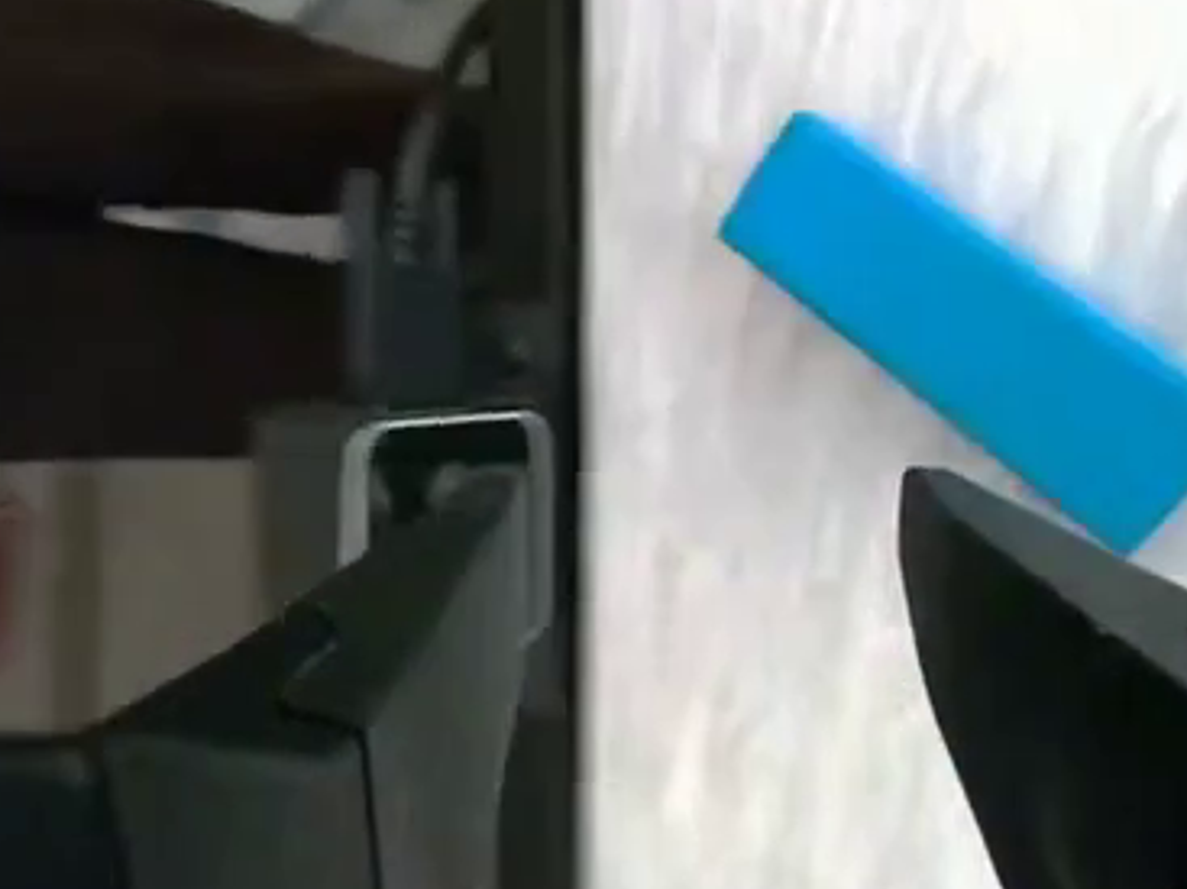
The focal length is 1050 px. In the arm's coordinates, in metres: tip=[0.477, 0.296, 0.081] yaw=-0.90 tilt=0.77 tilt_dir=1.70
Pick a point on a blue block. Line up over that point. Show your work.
Blue block: at (978, 373)
Going straight down, the gripper lands at: (972, 455)
Gap right in the image ≈ 0.006 m
Gap up in the image ≈ 0.013 m
Image right, in the arm's axes = (cos(yaw), sin(yaw)) = (cos(-0.90), sin(-0.90)) = (0.622, -0.783)
Image up, in the arm's axes = (-sin(yaw), cos(yaw)) = (0.783, 0.622)
Move = gap right × image right + gap up × image up = 0.006 × (0.622, -0.783) + 0.013 × (0.783, 0.622) = (0.014, 0.003) m
Target = tip + move = (0.477, 0.296) + (0.014, 0.003) = (0.491, 0.299) m
Length of the move = √(0.014² + 0.003²) = 0.014 m
Already lined up (within 0.02 m)? 0.014 < 0.02, so yes
